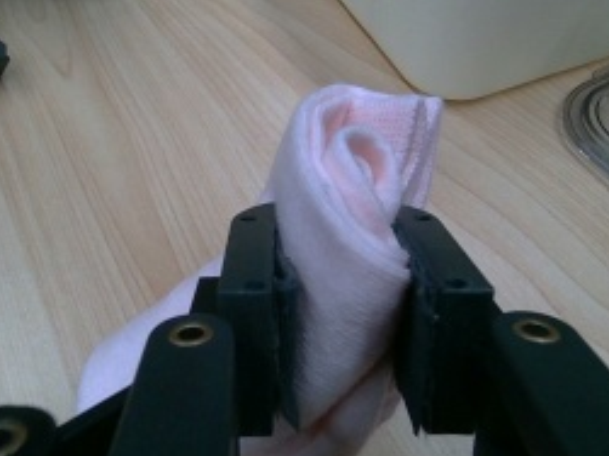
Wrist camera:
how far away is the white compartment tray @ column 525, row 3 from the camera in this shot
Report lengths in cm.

18.6

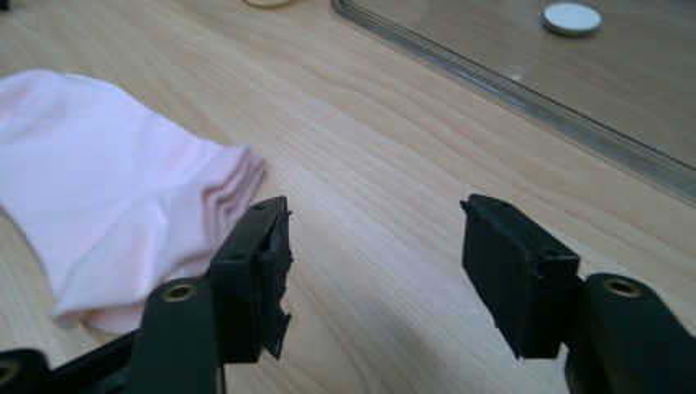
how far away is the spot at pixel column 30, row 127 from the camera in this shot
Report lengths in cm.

19.1

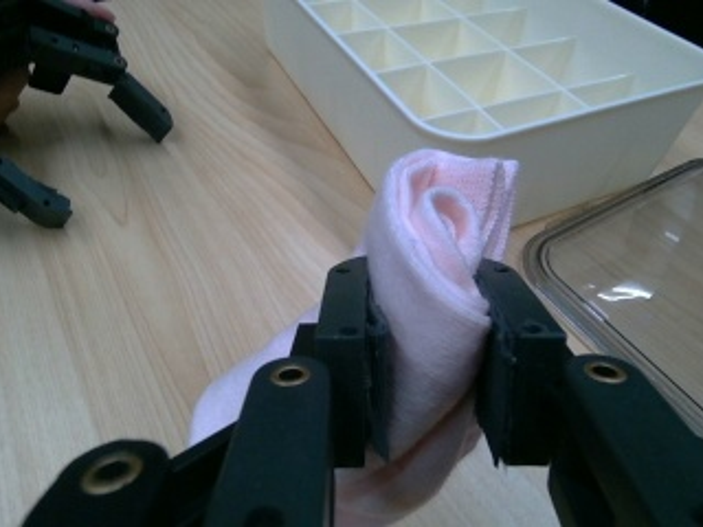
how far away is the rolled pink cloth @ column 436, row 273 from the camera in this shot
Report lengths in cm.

8.3

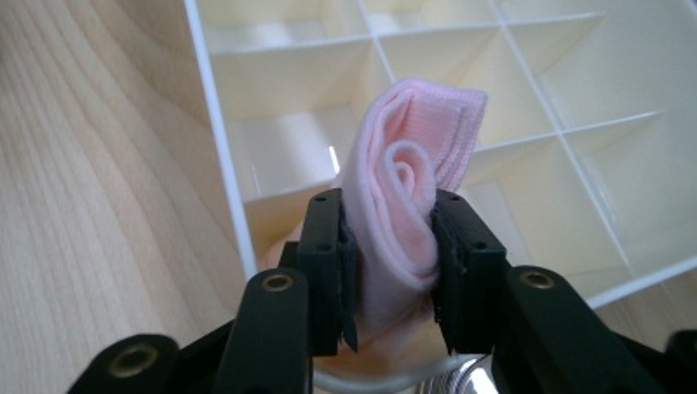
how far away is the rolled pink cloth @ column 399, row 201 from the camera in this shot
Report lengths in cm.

8.4

